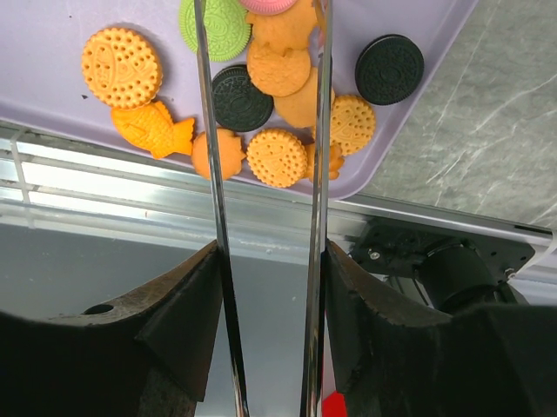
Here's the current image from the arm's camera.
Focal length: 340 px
State the lateral offset of the green cookie at (229, 32) with respect to the gripper tips.
A: 3.0 cm right B: 3.0 cm left
B: 3.0 cm left

What's the distance between the gripper's fingertips and the orange cookie at (277, 158)?
A: 12.0 cm B: 18.4 cm C: 28.3 cm
A: 12.0 cm

